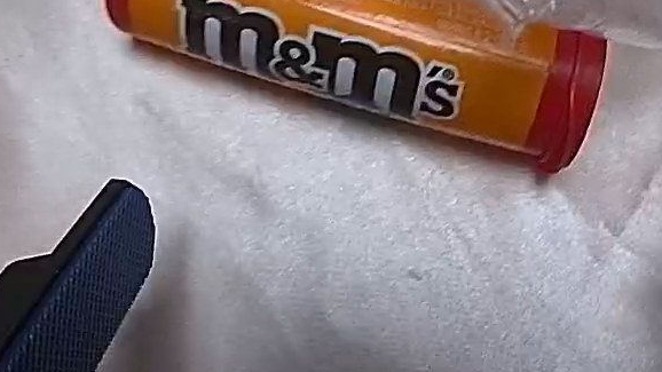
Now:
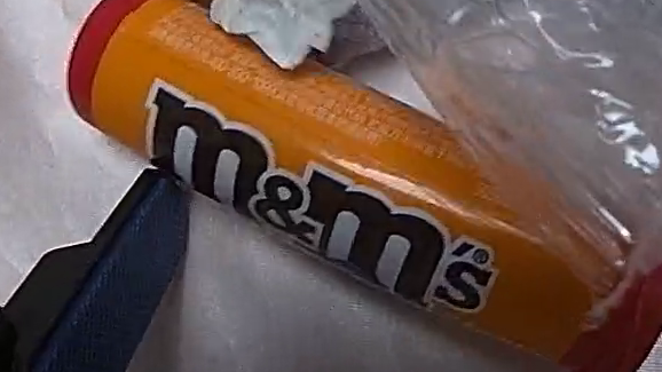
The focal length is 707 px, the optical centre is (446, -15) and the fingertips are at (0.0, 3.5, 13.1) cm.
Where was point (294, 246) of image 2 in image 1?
[307, 92]
